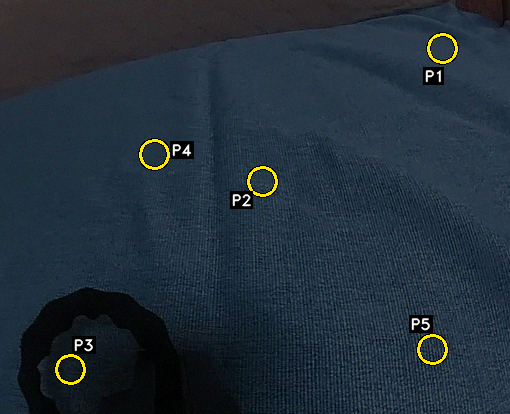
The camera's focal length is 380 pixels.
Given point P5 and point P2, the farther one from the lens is point P2.
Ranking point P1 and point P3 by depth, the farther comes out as point P1.
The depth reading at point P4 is 8.2 inches.
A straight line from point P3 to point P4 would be 5.0 inches long.
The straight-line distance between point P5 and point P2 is 4.2 inches.
